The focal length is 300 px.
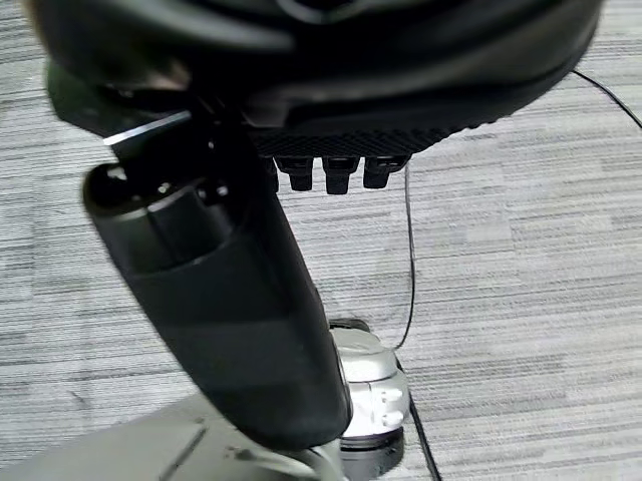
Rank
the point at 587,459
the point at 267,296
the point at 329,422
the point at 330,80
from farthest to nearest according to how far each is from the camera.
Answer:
the point at 587,459 → the point at 329,422 → the point at 267,296 → the point at 330,80

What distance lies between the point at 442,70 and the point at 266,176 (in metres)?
0.042

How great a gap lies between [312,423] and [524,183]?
2.389 ft

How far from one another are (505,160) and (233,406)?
2.439ft

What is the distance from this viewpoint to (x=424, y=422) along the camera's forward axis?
1.988ft

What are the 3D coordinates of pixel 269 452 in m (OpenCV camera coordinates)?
(-0.022, 0.088, 0.133)

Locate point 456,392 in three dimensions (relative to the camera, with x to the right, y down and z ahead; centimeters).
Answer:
(27.4, 28.5, 60.9)

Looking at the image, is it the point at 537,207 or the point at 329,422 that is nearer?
the point at 329,422

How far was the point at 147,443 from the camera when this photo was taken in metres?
0.141

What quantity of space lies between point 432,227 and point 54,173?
0.846 meters

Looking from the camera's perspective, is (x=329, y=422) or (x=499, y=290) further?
(x=499, y=290)

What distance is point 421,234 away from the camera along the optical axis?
642mm

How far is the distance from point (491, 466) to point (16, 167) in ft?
3.945

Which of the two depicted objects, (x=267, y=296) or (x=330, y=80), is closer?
(x=330, y=80)

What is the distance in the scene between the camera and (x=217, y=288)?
2.50 inches

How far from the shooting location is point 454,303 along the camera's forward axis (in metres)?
0.627

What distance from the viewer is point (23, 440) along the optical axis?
2.010 feet

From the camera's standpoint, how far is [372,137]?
0.070 metres

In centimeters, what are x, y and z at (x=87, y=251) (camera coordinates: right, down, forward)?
(-50.4, 0.2, 66.1)

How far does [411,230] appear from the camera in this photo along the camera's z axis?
0.645m

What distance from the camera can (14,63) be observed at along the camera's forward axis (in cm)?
72.0

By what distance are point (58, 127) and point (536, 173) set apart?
41.91 inches

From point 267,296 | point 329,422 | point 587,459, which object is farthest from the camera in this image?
point 587,459
